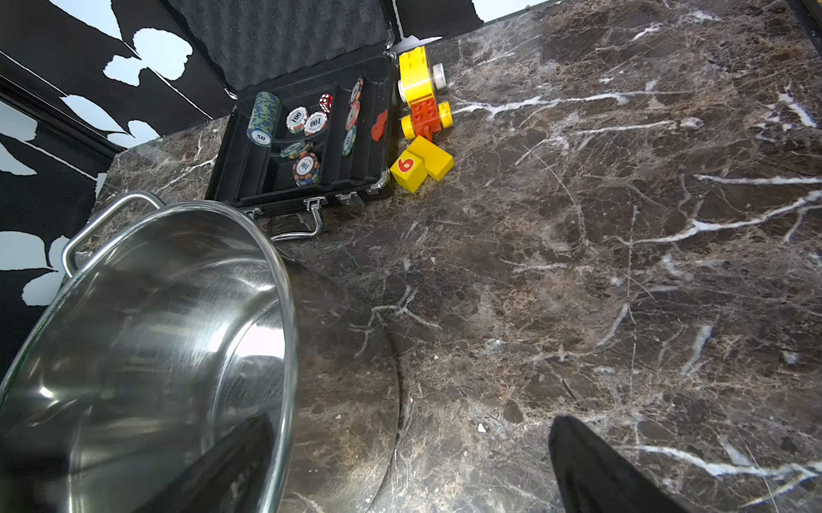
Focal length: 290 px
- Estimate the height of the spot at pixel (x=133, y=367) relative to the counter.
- 10.2 cm
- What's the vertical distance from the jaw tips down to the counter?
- 18.5 cm
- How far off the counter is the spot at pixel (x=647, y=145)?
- 0.0 cm
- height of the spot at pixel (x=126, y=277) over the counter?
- 14.7 cm
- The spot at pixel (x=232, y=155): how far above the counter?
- 2.7 cm
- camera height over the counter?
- 28.7 cm
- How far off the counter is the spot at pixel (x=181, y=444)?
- 3.7 cm
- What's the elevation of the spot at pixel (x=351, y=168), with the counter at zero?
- 2.3 cm
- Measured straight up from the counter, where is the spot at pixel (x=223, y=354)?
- 2.4 cm
